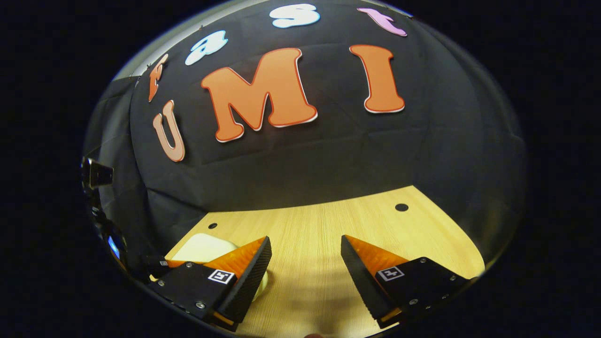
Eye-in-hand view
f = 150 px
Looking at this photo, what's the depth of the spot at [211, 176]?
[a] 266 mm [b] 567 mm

[b] 567 mm

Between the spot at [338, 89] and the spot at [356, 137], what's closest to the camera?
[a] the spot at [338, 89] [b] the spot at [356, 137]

[a] the spot at [338, 89]

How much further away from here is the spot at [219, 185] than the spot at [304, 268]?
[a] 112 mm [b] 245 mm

[b] 245 mm

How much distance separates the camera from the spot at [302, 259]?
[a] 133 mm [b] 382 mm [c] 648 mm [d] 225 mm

[b] 382 mm

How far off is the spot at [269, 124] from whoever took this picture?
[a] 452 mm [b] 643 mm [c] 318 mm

[a] 452 mm

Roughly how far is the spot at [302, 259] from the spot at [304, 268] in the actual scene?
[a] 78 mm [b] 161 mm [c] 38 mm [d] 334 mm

[c] 38 mm

